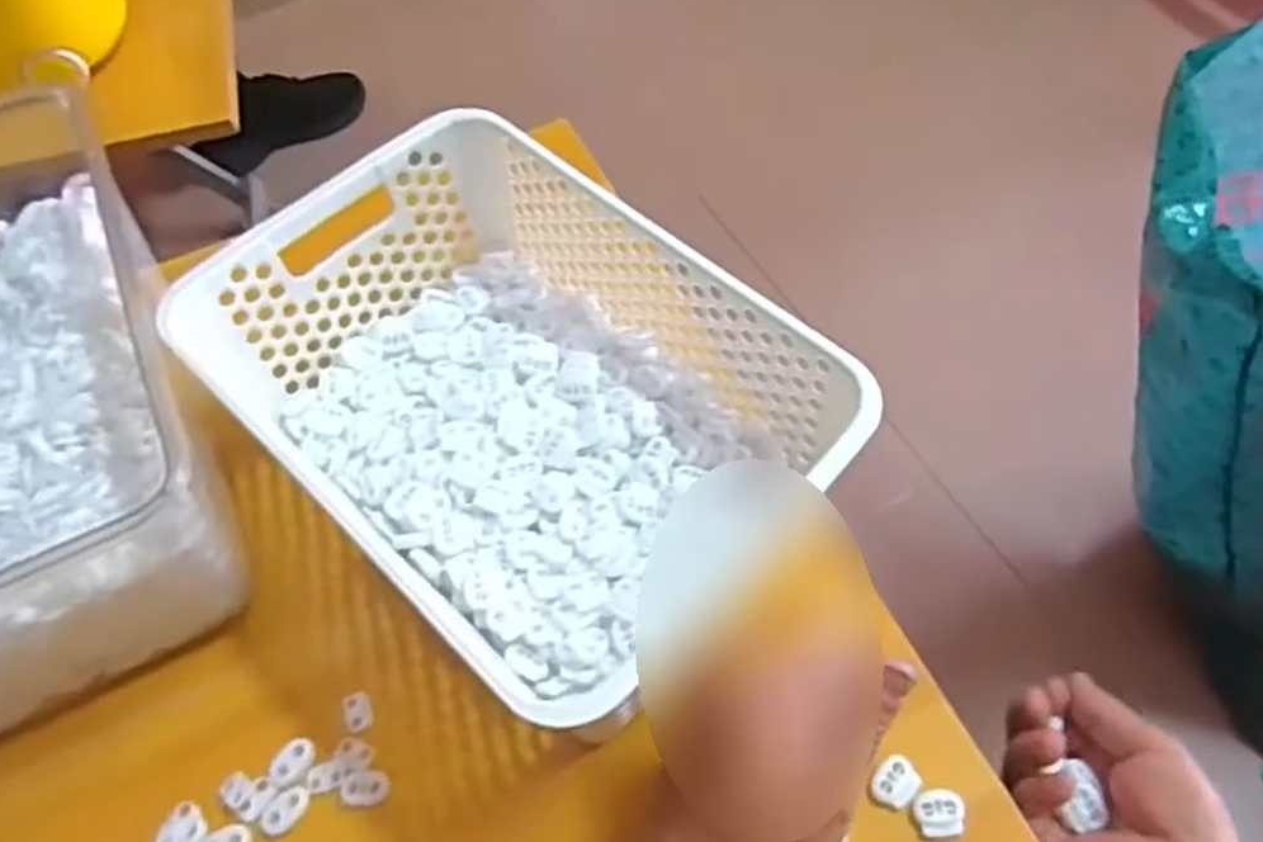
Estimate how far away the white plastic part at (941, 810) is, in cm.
43.0
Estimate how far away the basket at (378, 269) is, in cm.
49.4
